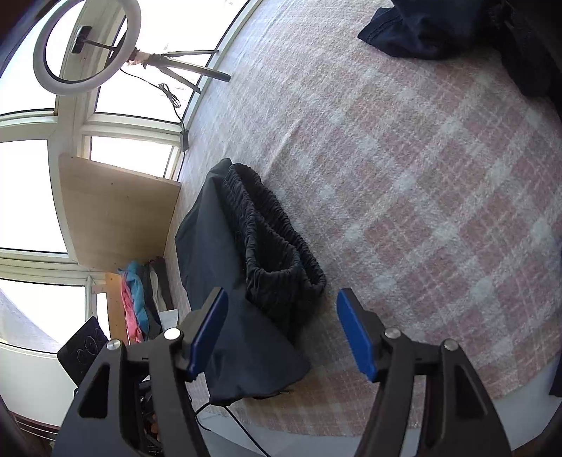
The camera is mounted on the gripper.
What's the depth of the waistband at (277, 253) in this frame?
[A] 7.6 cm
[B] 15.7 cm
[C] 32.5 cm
B
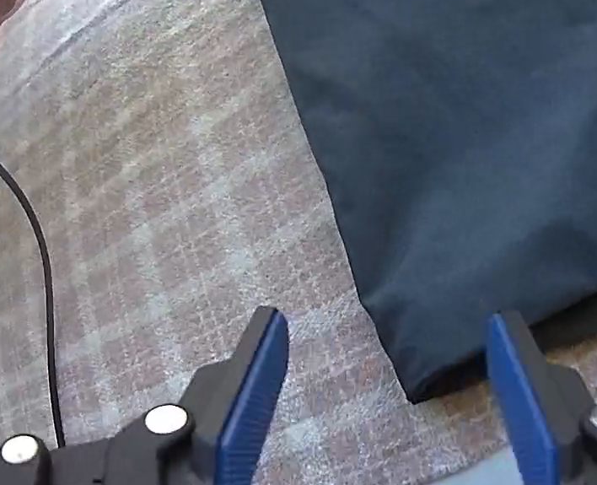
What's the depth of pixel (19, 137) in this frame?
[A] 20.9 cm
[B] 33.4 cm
B
